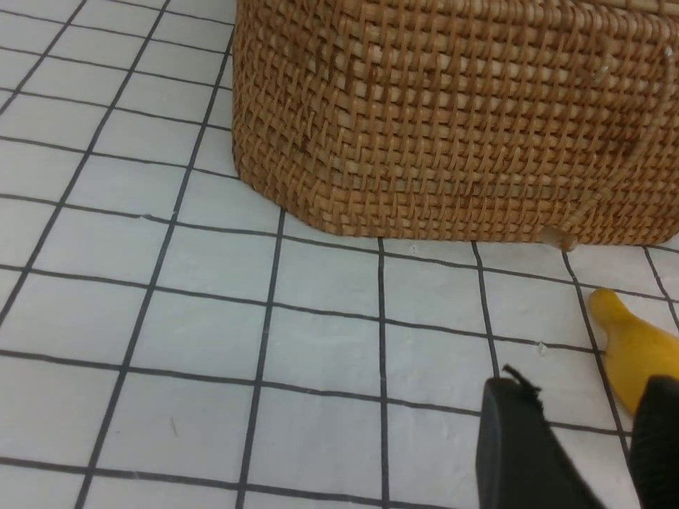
please estimate depth for the point near <664, 360>
In centimeters, please. Answer in a sentence. The camera is 24.2cm from the point near <664, 360>.
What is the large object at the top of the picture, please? A brown woven basket
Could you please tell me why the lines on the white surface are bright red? The lines on the white surface are actually dark, close to black, rather than red.
How far off is point <658, 259> from whoever took this picture? In centimeters, please. Answer in a sentence. Its depth is about 32.6cm.
Need depth of point <524, 127> from the camera. In centimeters, please. Answer in a sentence. It's about 26.2cm away.
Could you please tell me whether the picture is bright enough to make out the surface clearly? Yes, the lighting is bright enough to see the surface and its lines clearly.
Give me the range from the camera to point <359, 49>. In centimeters, please. Answer in a sentence. It's about 23.0cm away.
